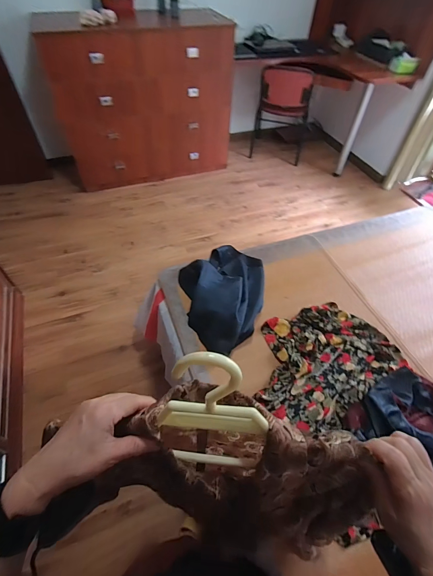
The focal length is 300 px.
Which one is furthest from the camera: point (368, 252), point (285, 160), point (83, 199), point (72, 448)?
point (285, 160)

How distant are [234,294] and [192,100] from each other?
1.688 metres

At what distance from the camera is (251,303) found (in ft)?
3.474

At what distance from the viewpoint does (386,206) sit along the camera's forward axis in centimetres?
230.6

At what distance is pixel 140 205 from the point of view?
226.5cm

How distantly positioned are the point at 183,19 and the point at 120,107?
2.114ft

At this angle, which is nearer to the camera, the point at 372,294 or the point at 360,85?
the point at 372,294

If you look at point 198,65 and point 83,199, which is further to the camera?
point 83,199

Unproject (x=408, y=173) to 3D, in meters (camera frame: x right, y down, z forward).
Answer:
(1.529, -0.914, 2.378)

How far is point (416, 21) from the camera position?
177.6cm

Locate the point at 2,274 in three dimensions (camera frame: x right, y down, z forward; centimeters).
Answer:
(-106.9, -6.5, 149.4)

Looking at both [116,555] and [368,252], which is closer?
[116,555]

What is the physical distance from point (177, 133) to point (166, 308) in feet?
5.346

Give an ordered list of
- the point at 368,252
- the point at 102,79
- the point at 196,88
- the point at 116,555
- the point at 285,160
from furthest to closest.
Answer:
the point at 285,160 → the point at 196,88 → the point at 102,79 → the point at 368,252 → the point at 116,555

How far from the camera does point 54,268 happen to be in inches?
71.03

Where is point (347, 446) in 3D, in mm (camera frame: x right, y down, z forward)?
(137, 167, 313)

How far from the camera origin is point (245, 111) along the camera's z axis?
229.5 centimetres

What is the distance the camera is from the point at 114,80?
1.822 metres

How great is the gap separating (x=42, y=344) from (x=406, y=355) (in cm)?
159.2

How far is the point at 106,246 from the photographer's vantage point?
1.987 metres

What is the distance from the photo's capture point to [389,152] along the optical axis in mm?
2286

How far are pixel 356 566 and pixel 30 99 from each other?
2.635 m

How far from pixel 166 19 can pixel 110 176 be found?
1074 mm
